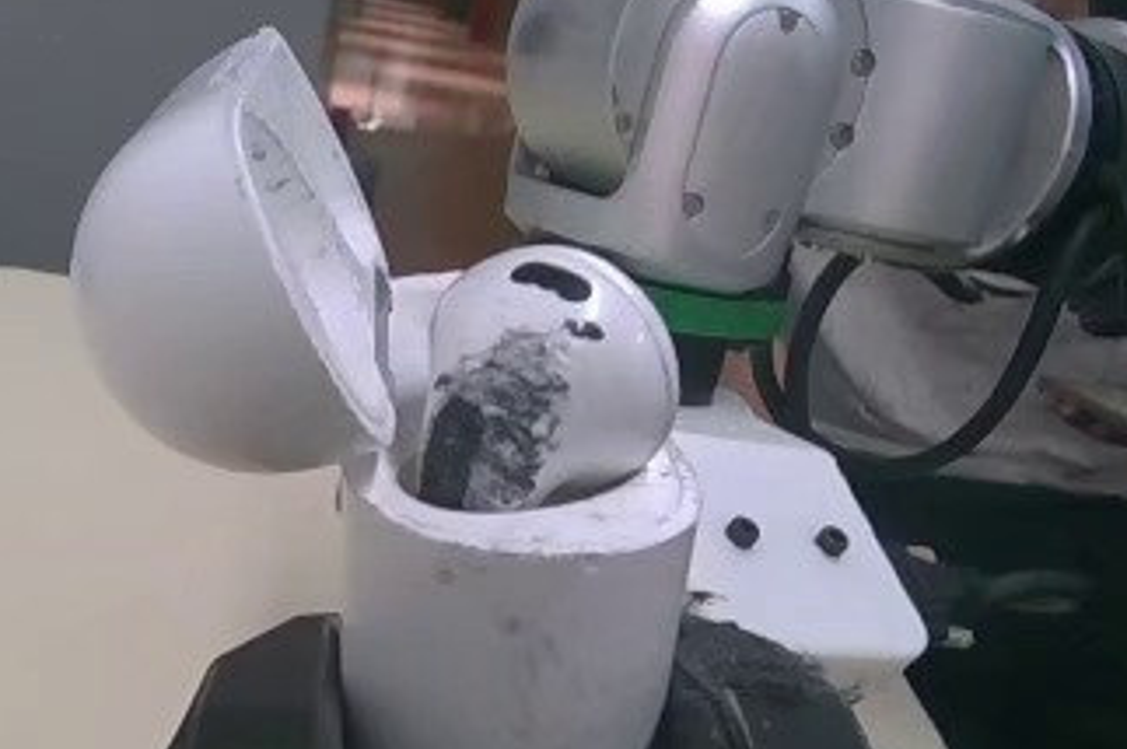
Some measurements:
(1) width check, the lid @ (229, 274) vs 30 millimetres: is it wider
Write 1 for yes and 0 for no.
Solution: 0
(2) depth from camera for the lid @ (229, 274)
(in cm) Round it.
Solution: 7
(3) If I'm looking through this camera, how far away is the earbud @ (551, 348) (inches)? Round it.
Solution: 3
